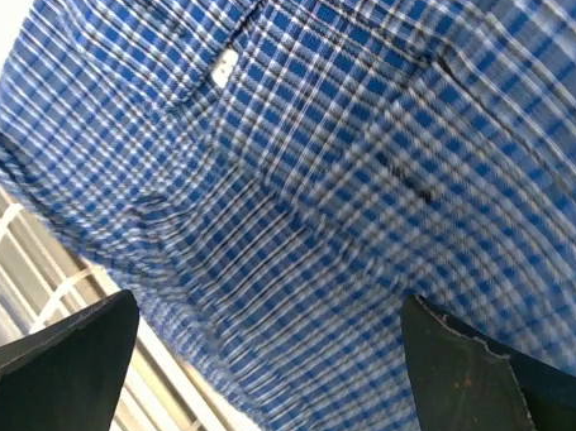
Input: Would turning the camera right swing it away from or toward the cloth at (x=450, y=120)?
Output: toward
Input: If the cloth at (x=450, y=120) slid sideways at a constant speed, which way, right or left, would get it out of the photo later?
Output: left
